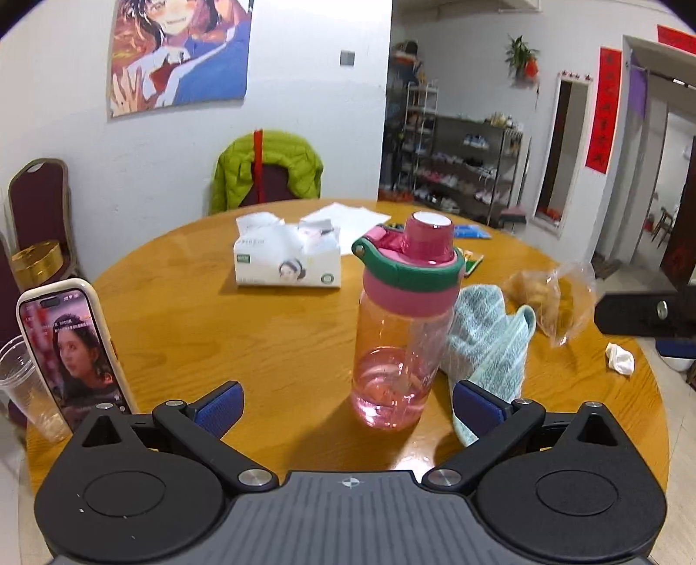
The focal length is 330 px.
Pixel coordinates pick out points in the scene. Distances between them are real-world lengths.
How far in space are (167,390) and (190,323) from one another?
0.115 metres

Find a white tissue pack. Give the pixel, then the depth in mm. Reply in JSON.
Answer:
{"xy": [287, 263], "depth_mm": 438}

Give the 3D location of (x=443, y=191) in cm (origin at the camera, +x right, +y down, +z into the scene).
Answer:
(98.4, -123.5, 328.4)

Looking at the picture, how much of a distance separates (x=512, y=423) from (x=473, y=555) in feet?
0.162

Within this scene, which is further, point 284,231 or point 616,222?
point 616,222

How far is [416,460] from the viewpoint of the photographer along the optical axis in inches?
9.87

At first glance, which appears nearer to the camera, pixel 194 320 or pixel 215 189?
pixel 194 320

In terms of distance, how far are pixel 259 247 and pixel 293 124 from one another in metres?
1.341

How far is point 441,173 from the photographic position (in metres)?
3.224

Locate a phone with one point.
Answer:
(71,345)

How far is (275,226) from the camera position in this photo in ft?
1.478

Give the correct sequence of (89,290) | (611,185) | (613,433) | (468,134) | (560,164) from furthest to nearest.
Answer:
(468,134) → (560,164) → (611,185) → (89,290) → (613,433)

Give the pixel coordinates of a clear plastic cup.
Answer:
(22, 387)

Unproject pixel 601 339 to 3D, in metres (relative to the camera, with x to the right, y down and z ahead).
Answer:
(0.399, 0.055, 0.406)

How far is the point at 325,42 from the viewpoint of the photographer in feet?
4.151

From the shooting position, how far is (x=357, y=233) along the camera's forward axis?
25.33 inches

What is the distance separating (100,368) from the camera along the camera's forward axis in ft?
0.607

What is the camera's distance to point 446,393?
0.317m

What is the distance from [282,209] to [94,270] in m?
1.278

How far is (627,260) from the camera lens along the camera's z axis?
101.51 inches
